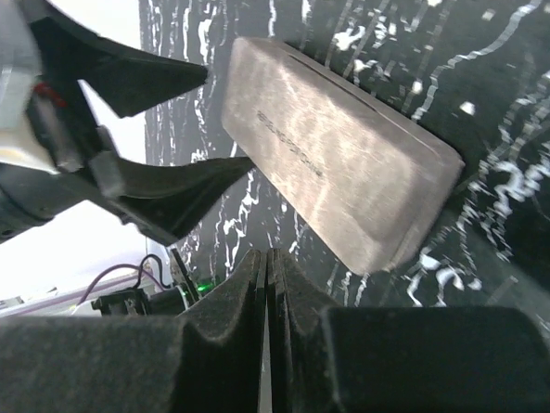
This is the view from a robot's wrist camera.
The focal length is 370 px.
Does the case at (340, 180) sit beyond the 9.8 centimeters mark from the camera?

yes

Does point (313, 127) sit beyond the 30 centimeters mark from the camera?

no

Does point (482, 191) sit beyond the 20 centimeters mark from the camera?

no

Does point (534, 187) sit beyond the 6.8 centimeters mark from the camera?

yes

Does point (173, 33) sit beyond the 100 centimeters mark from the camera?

no

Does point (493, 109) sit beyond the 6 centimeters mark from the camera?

yes

